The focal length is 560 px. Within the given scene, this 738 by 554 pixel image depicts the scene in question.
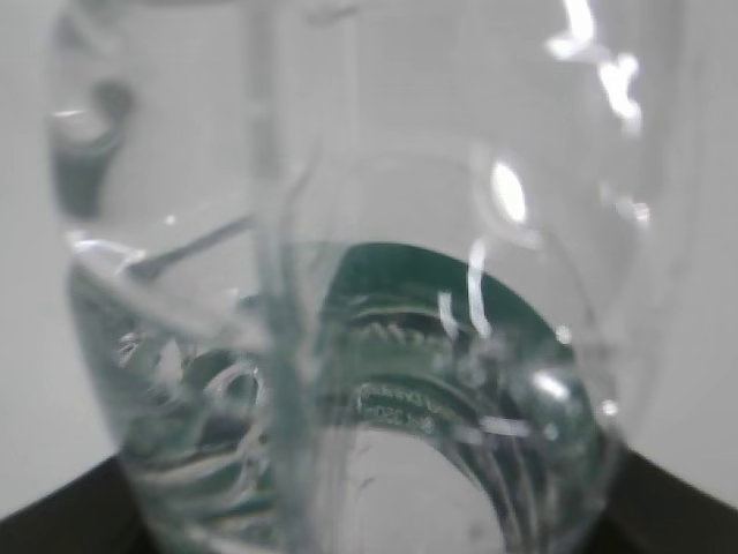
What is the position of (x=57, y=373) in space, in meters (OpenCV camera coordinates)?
(-0.172, 0.064, 0.312)

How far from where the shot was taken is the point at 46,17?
1.094 ft

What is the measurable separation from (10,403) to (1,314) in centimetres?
4.4

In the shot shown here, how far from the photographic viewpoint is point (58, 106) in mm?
331

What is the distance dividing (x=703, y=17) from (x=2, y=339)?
0.410m

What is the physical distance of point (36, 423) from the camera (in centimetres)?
29.9

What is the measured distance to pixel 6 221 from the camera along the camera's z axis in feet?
0.943

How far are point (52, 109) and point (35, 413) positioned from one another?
0.559 feet

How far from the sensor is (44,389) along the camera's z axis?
0.305 metres

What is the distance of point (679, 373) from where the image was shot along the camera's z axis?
0.300m

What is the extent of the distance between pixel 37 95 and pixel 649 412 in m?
0.377

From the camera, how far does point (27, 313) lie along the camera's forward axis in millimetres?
300

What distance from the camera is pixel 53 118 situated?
1.081ft

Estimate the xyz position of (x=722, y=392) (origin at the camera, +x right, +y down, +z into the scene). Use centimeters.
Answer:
(18.2, 7.1, 29.6)

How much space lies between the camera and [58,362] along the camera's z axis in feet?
1.028

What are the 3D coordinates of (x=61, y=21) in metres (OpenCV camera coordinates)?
(-0.183, -0.139, 0.337)

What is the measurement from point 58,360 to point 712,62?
39.6cm
